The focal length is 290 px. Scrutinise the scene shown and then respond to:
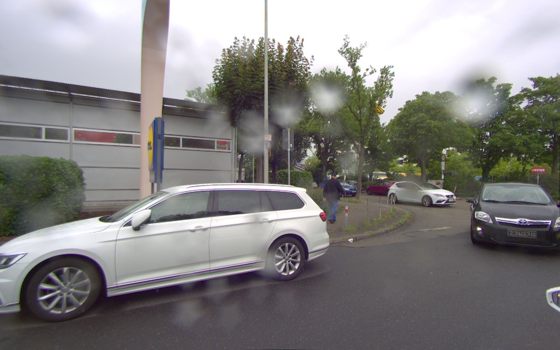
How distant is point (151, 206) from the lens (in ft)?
11.7

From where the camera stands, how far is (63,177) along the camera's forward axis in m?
8.05

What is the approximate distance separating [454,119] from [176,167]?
2176 cm

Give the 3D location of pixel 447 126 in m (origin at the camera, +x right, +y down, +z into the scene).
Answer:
(12.18, -3.58, 21.11)

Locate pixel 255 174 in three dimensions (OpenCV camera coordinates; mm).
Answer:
(-1051, -112, 11326)

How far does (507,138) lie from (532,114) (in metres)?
6.09

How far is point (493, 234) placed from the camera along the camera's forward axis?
6462 millimetres

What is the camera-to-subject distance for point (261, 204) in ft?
14.3

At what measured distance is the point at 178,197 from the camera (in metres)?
4.00

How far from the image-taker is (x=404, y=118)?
23.0 metres

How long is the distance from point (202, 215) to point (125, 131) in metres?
12.2

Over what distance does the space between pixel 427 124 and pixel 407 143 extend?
7.94 ft

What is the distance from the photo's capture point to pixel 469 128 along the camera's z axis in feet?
79.3

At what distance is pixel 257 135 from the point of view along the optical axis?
421 inches

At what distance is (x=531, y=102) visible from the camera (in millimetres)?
26833

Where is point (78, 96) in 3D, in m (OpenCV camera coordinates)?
(-9.17, -3.50, 12.95)

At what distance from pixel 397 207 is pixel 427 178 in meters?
16.8

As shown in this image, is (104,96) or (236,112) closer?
(236,112)

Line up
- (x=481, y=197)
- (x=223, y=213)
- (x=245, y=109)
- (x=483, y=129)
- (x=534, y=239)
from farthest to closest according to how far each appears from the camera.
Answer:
(x=483, y=129) > (x=245, y=109) > (x=481, y=197) > (x=534, y=239) > (x=223, y=213)

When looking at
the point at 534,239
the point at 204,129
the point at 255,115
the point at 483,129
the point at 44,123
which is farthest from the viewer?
the point at 483,129

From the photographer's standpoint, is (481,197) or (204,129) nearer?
(481,197)

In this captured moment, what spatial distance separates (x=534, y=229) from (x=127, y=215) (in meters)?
7.74
